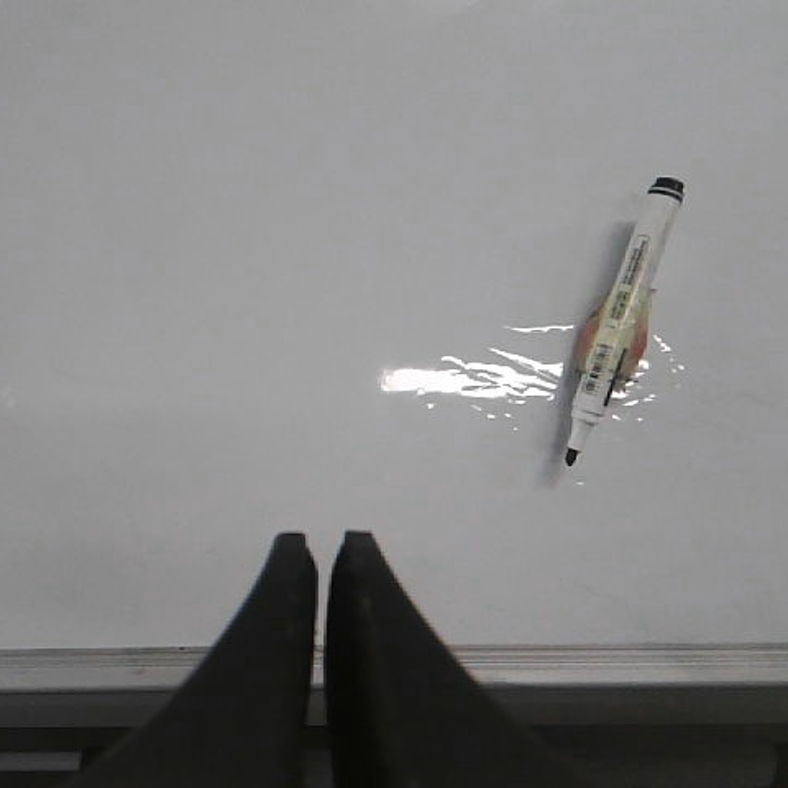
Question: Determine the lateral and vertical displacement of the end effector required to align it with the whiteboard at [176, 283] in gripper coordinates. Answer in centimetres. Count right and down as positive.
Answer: -6.8, 3.1

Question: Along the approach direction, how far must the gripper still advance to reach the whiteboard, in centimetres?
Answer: 28.8

